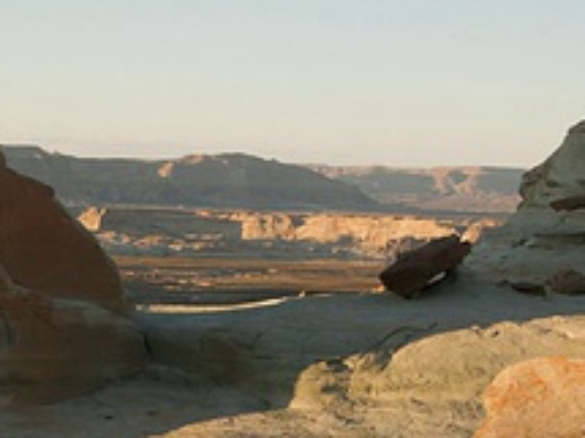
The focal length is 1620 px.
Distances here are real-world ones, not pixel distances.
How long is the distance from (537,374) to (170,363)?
6.52m

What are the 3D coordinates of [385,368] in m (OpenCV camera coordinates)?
(0.79, 1.29, 14.06)

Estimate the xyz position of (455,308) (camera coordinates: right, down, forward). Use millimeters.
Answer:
(1522, 847, 15465)

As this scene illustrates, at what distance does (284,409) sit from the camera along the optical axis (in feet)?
44.6

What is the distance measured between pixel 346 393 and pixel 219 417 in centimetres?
119

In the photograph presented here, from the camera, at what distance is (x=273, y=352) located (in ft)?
46.7

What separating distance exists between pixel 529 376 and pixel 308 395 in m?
5.68

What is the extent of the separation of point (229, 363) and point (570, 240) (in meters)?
8.53

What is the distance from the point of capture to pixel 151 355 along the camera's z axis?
14.3 m

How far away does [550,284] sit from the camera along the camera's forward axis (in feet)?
63.2

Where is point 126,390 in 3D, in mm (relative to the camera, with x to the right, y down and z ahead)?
(-1400, 1450, 13634)

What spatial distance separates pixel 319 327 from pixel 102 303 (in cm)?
200

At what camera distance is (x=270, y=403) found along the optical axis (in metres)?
13.8

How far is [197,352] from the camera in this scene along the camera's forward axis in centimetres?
1430

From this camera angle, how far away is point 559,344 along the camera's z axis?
14.0 m

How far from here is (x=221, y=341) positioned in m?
14.3

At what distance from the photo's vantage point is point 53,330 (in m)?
13.3

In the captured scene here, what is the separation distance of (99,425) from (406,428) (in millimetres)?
2469
